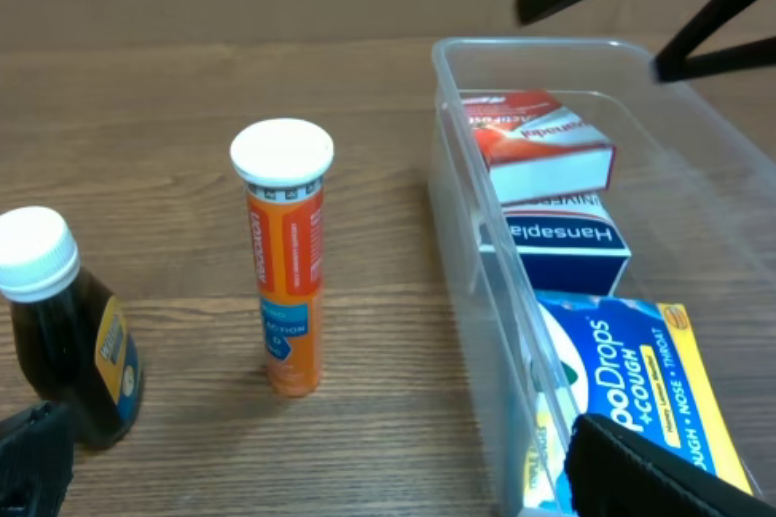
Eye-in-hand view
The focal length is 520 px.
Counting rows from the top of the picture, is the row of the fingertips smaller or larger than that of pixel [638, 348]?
The row number is larger for the fingertips.
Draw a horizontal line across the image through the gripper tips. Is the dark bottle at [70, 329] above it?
Yes.
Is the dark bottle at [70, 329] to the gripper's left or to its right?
Left, I think.
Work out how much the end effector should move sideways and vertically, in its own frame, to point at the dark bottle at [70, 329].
Move the gripper 9.2 cm left and 3.9 cm down.
